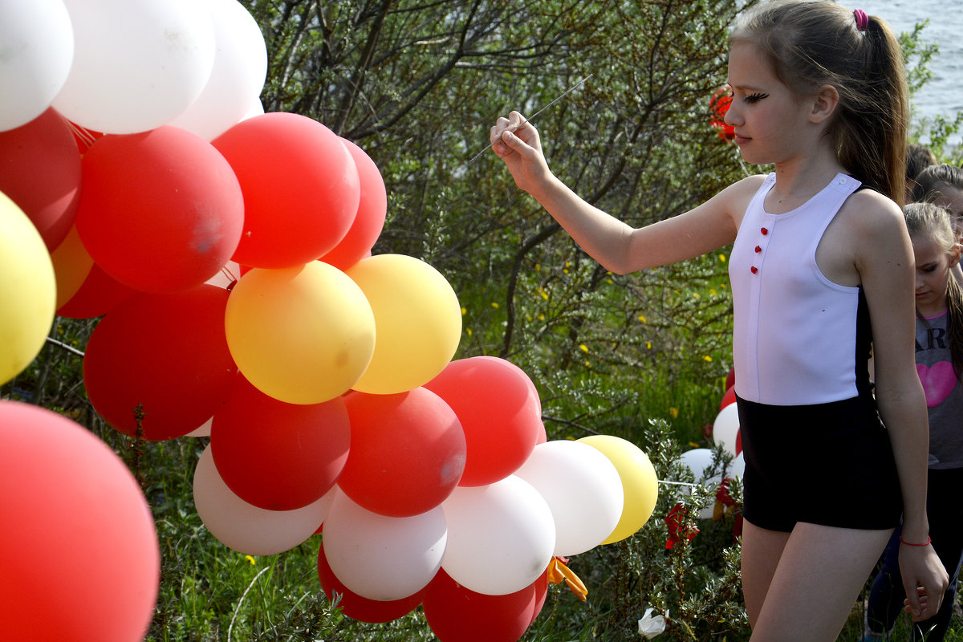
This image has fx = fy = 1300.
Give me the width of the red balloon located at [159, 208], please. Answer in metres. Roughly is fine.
0.23 metres
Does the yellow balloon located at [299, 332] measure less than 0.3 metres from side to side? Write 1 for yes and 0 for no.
1
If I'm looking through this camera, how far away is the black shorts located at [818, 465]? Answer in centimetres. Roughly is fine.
219 centimetres
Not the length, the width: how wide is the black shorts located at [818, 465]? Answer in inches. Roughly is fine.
11 inches
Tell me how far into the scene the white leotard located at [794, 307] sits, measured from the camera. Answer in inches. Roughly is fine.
86 inches
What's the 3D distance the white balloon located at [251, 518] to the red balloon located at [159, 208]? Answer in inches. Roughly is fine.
22 inches
